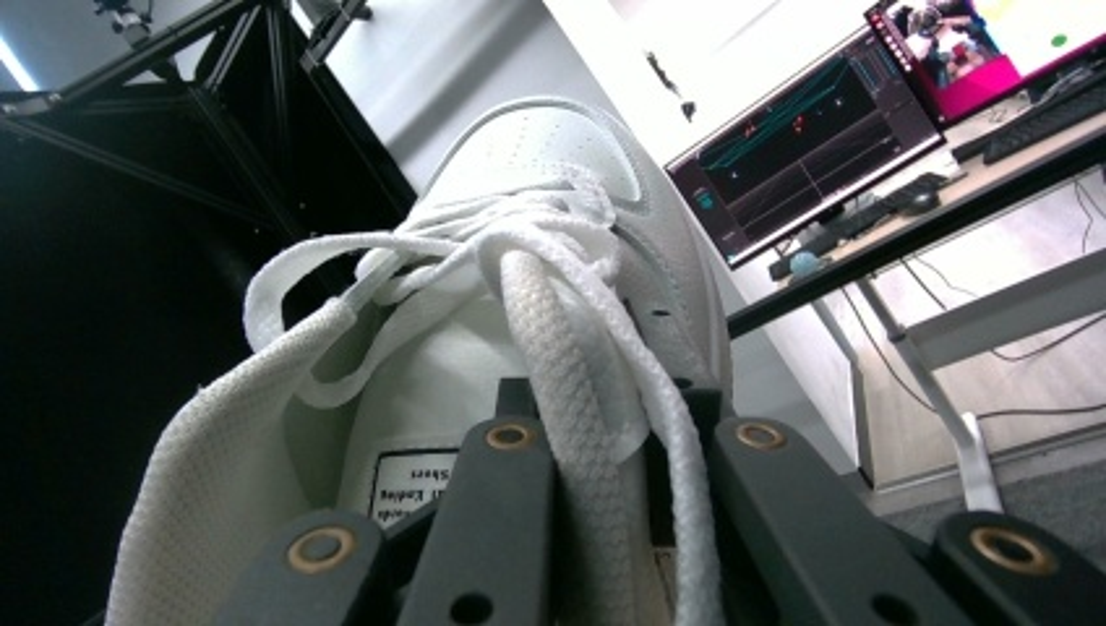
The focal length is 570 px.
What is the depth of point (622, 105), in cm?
160.8
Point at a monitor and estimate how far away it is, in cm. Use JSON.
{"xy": [838, 126], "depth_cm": 146.0}
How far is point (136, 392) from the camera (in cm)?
123.3
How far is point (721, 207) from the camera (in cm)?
159.4
